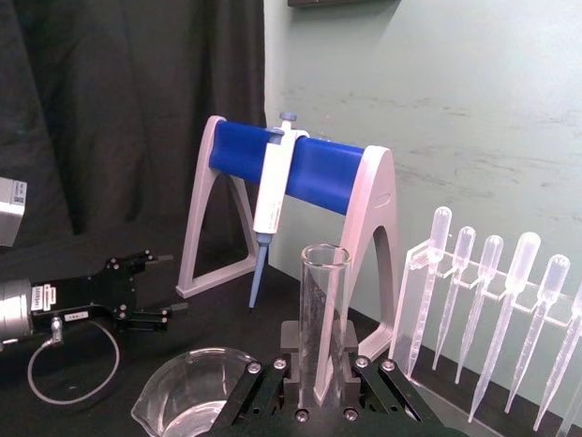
Input: In this picture, how far from the camera is pixel (474,374) in cm? Number only.
Output: 44.8
Input: Estimate the true distance between pixel (129,359) and pixel (199,204). Report lengths in cm. Number only.
Output: 22.7
Input: Is it pixel (44,54) or pixel (372,162) that's closer to the camera?
Output: pixel (372,162)
Input: Tell which is farther away: pixel (120,224) or pixel (199,204).
Output: pixel (120,224)
Input: If I'm looking through this camera, how far away is pixel (67,296) in cm? Number only.
Output: 37.5
Input: Let me know whether pixel (129,359) is farther from the camera than 19 cm. Return a boolean.
Output: True
Input: What is the true 3D distance from pixel (44,54) to pixel (120,224) in cm? Number only.
Output: 35.3
